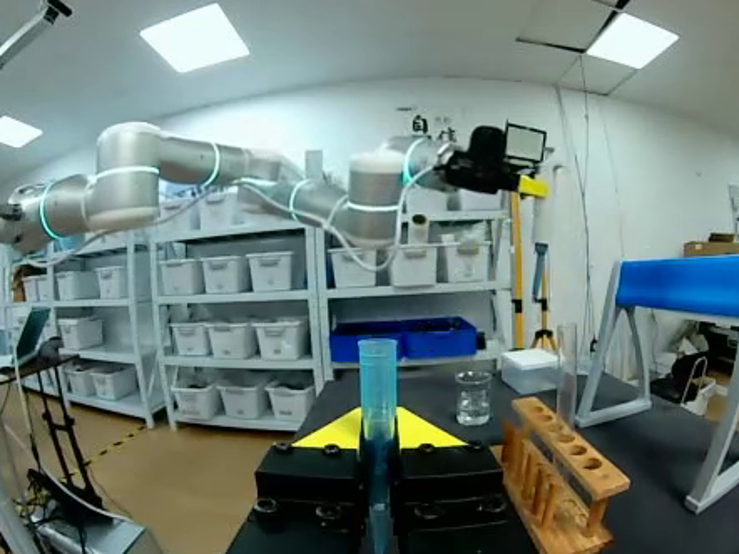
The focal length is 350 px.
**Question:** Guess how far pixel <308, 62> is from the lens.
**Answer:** Depth: 2.27 m.

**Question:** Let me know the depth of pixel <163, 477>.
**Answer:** Pixel <163, 477> sits about 1.45 m away.

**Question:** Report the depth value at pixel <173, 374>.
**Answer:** Looks like 2.31 m.

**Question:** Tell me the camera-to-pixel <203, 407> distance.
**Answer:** Its depth is about 2.06 m.

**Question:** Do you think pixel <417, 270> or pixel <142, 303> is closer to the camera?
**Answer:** Pixel <417, 270> is closer to the camera.

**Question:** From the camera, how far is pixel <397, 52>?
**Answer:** It's about 2.19 m away.

